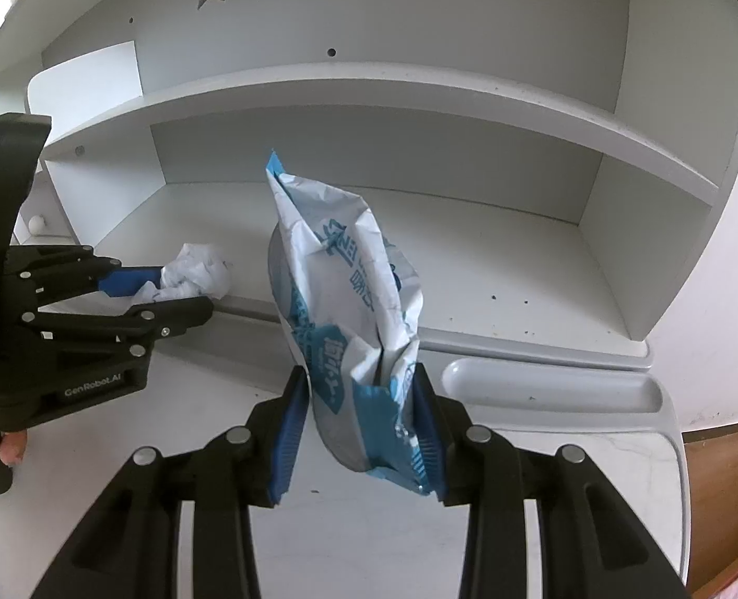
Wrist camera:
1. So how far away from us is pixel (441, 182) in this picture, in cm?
28 centimeters
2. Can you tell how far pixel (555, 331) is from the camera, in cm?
18 centimeters
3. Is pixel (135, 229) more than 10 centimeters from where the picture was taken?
Yes
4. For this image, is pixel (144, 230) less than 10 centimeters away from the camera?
No
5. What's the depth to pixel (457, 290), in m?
0.20 meters
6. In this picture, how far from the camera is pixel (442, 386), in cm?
15 centimeters
